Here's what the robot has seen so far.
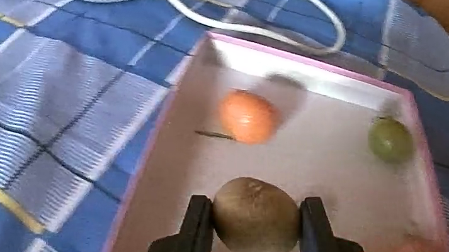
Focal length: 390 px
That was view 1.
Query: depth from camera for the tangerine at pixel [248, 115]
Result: 257 mm
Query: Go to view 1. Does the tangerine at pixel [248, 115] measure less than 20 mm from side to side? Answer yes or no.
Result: no
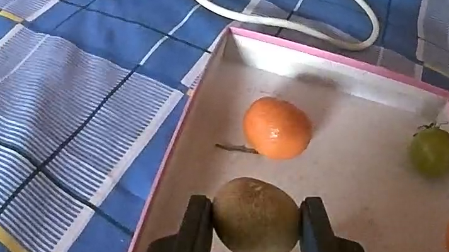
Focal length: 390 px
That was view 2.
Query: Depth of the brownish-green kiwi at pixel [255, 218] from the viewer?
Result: 110 mm
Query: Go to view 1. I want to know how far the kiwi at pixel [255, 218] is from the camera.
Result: 110 mm
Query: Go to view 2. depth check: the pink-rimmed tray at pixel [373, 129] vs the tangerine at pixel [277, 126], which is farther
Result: the pink-rimmed tray
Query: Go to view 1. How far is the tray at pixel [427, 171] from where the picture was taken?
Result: 258 mm
